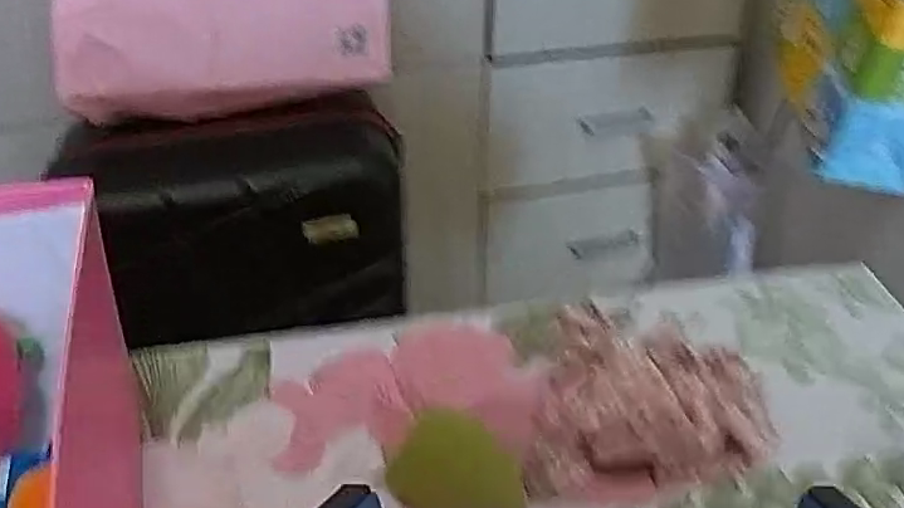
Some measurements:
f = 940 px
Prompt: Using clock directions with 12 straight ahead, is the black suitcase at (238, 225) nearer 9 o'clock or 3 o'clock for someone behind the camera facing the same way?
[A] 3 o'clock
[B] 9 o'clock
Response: [B] 9 o'clock

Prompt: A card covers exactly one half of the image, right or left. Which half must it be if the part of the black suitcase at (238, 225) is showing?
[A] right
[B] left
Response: [A] right

